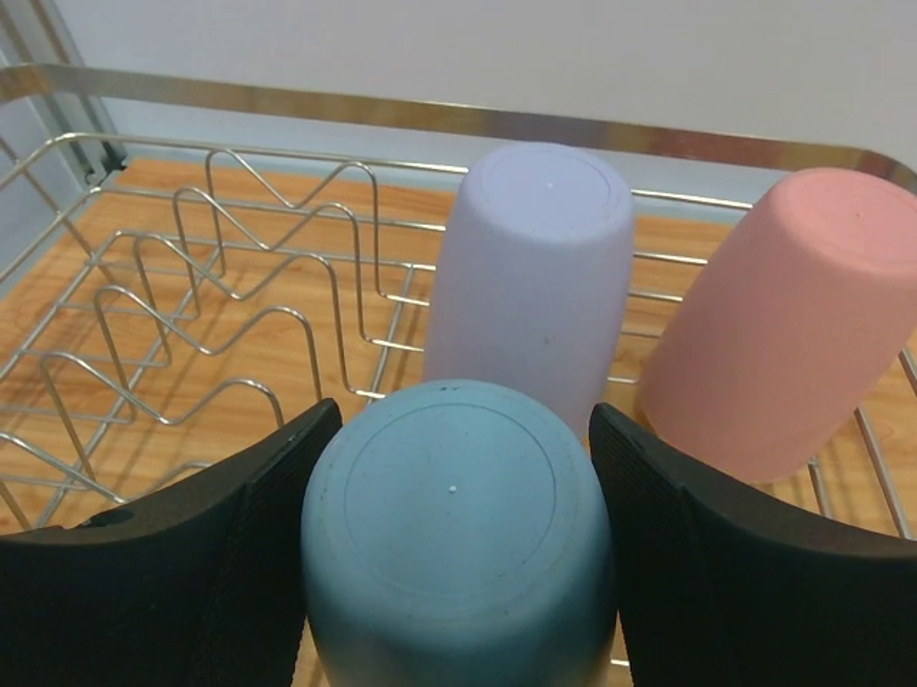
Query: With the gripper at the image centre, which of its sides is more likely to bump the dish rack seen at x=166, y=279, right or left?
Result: Left
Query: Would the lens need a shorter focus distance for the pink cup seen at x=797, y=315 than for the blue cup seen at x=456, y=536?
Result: No
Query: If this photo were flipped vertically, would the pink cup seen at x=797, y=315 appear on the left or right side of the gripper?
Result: Right
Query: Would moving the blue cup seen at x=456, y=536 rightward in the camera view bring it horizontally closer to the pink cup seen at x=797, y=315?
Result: Yes
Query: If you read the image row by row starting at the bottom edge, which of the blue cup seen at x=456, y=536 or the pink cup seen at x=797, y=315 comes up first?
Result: The blue cup
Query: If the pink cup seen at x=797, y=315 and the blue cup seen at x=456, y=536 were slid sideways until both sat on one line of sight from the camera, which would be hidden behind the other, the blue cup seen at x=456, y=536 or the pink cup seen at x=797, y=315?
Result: The pink cup
